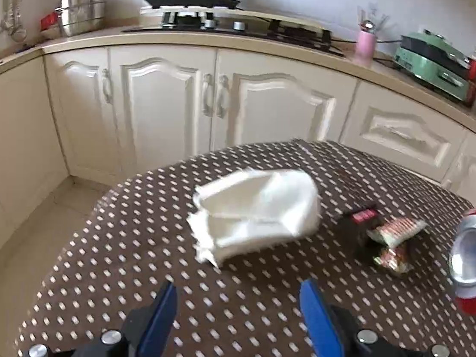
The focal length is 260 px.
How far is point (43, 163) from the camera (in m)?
0.987
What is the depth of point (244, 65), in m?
0.661
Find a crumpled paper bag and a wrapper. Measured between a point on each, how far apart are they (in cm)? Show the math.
Crumpled paper bag: at (257, 215), depth ≈ 18.5 cm
Wrapper: at (390, 237), depth ≈ 19.4 cm
Difference across the image ≈ 11.5 cm
Depth difference = 19.4 − 18.5 = 0.9 cm
Straight-line distance = √(difference across the image² + depth difference²) = √(11.5² + 0.9²) = 11.5 cm
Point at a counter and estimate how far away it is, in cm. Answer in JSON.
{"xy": [193, 39], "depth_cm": 62.9}
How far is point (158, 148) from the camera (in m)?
0.948
